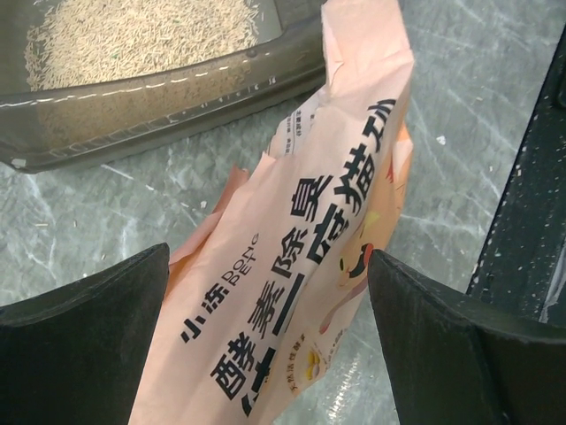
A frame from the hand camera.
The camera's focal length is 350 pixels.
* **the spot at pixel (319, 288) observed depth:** 0.168 m
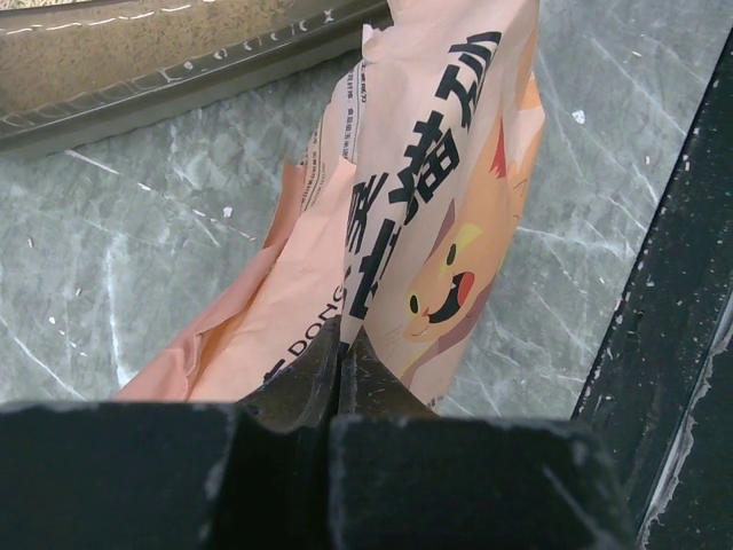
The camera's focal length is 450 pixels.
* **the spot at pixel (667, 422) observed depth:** 0.282 m
